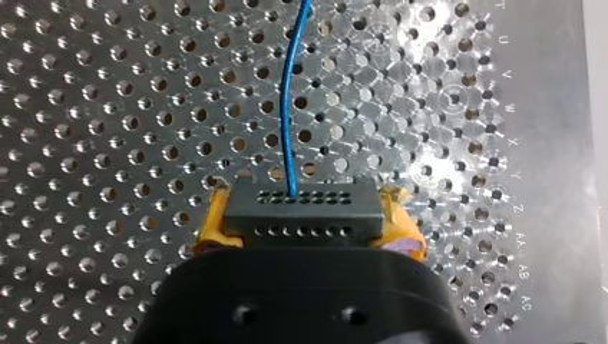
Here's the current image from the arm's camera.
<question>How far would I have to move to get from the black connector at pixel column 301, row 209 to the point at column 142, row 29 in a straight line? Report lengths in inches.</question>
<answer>7.4</answer>
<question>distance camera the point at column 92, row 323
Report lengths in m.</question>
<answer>0.264</answer>
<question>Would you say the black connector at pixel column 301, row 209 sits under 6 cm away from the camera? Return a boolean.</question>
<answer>False</answer>
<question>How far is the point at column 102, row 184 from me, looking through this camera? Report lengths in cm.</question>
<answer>25.7</answer>
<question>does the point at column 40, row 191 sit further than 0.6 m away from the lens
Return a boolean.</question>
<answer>False</answer>
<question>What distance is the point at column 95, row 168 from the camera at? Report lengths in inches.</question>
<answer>10.1</answer>
